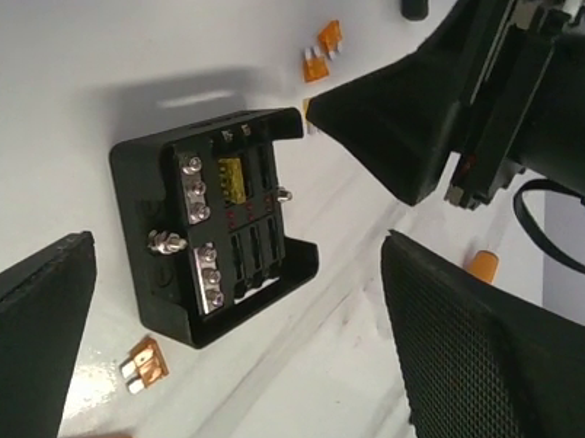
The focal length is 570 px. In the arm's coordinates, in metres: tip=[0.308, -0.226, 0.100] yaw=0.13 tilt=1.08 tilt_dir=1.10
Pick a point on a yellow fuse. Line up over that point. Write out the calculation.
Yellow fuse: at (229, 168)
Spot straight below the gripper: (42, 209)
Gap right in the image ≈ 0.068 m
Gap up in the image ≈ 0.013 m
Image right, in the arm's axes = (cos(yaw), sin(yaw)) = (cos(0.13), sin(0.13)) = (0.992, 0.130)
Image up, in the arm's axes = (-sin(yaw), cos(yaw)) = (-0.130, 0.992)
Move = gap right · image right + gap up · image up = 0.068 · (0.992, 0.130) + 0.013 · (-0.130, 0.992) = (0.066, 0.022) m
Goal = tip + move = (0.308, -0.226) + (0.066, 0.022) = (0.374, -0.204) m
Length of the move = √(0.066² + 0.022²) = 0.070 m
Lined up to begin with (within 0.02 m)? 0.070 ≥ 0.02, so no
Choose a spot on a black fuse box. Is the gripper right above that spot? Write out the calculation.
Black fuse box: at (213, 255)
Spot straight below the gripper: (42, 209)
Gap right in the image ≈ 0.061 m
Gap up in the image ≈ -0.023 m
Image right, in the arm's axes = (cos(yaw), sin(yaw)) = (cos(0.13), sin(0.13)) = (0.992, 0.130)
Image up, in the arm's axes = (-sin(yaw), cos(yaw)) = (-0.130, 0.992)
Move = gap right · image right + gap up · image up = 0.061 · (0.992, 0.130) + (-0.023) · (-0.130, 0.992) = (0.064, -0.015) m
Goal = tip + move = (0.308, -0.226) + (0.064, -0.015) = (0.372, -0.241) m
Length of the move = √(0.064² + (-0.015)²) = 0.066 m
Lined up (within 0.02 m)? 0.066 ≥ 0.02, so no
